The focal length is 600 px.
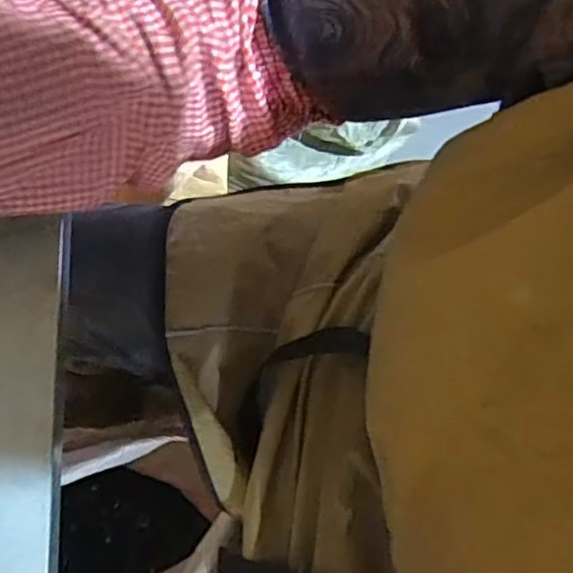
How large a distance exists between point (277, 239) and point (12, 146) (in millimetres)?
292

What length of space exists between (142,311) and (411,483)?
0.952 feet

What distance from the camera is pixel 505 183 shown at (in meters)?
0.254

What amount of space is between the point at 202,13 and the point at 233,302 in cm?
26.5

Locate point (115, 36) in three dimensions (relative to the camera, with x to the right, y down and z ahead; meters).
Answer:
(-0.077, -0.115, 0.252)

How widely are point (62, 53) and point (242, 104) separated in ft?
0.361

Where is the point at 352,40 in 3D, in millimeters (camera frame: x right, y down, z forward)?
(29, -112, 273)

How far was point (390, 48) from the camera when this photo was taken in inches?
10.54

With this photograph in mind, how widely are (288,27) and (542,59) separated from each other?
0.361ft

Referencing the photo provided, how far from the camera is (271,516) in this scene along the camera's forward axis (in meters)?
0.474

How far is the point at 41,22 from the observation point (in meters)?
0.235

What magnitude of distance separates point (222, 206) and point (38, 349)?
27.1 centimetres

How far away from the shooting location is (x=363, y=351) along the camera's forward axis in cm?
42.2

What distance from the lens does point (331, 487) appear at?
42.9cm

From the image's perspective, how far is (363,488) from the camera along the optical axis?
1.370ft

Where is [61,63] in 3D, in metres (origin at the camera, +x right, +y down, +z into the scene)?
(-0.100, -0.099, 0.242)

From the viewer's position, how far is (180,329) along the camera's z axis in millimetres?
477

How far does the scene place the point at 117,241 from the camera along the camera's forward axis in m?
0.490
